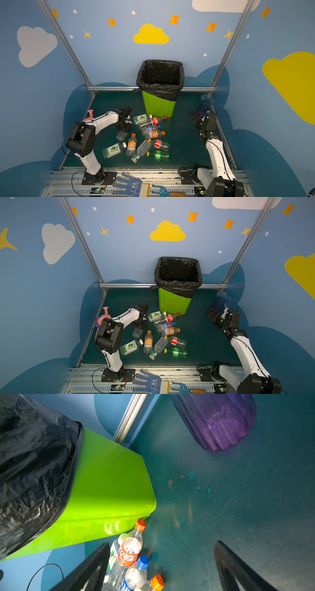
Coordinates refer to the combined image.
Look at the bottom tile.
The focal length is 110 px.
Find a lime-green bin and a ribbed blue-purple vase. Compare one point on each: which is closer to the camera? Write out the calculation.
Lime-green bin: pixel (105, 489), depth ≈ 24.2 cm
Ribbed blue-purple vase: pixel (216, 423), depth ≈ 16.1 cm
Compare the depths: 16.1 < 24.2
Closer to the camera: ribbed blue-purple vase
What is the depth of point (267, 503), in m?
0.17
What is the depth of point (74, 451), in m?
0.23
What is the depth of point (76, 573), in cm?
6.3
